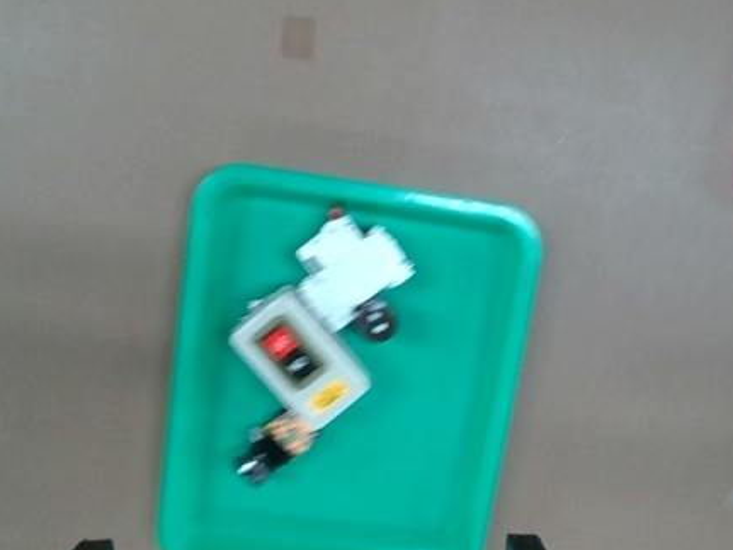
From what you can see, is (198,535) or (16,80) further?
(198,535)

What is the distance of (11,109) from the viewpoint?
491mm

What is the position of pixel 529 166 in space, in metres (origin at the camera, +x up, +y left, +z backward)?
(0.085, -0.127, -0.521)

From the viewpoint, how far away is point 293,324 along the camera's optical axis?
18.69 inches

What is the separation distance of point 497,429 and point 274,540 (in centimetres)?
21.0

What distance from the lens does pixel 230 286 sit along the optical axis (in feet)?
1.693

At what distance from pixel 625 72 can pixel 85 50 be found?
407mm

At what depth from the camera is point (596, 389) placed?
21.72 inches

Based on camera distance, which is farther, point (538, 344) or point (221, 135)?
point (538, 344)

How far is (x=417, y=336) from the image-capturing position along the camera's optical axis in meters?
0.533

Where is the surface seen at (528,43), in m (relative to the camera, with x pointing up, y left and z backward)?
(0.175, -0.122, -0.506)

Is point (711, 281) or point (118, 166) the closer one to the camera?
point (118, 166)

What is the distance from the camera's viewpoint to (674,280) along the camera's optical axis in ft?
1.777

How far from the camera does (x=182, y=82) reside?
0.496 metres

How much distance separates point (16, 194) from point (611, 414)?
1.679ft

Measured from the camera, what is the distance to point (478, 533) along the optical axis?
0.541 metres

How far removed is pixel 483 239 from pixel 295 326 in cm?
16.5

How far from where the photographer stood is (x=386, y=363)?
21.06 inches

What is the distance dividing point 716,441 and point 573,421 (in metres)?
0.129

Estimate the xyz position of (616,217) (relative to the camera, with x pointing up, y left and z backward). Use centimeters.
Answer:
(4.6, -20.0, -53.1)

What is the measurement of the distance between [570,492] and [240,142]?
0.402m
